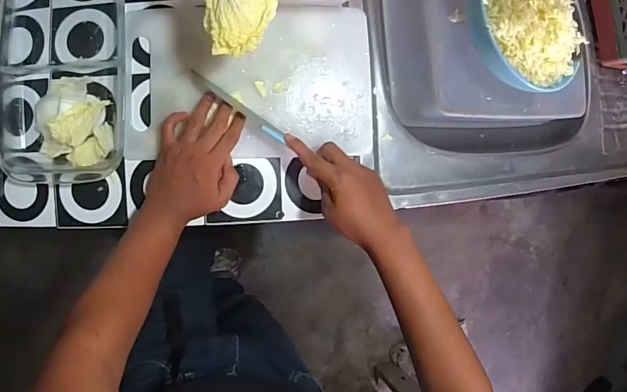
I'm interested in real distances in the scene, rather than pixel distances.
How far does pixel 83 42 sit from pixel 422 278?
1.644 feet

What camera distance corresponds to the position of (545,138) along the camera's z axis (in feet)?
2.451

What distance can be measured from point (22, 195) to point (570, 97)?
2.858ft

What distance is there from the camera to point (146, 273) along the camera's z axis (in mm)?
390

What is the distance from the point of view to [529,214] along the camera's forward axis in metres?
1.659

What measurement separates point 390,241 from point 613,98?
25.53 inches

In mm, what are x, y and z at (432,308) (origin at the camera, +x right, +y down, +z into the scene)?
(132, 123, 452)

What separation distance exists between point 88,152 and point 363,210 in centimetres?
33.7

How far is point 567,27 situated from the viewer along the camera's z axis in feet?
1.560

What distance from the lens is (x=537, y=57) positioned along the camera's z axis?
496 mm

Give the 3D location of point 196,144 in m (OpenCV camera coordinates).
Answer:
(-0.135, -0.059, 0.488)

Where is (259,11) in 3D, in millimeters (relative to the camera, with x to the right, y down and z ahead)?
(-50, -183, 400)

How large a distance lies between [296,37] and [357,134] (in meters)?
0.149

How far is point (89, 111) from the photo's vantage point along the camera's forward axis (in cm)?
47.4

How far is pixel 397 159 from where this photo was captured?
60.0cm

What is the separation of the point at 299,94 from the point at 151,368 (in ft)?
1.427

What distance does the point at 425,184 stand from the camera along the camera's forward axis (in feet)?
2.008

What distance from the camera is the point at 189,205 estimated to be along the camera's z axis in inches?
19.67
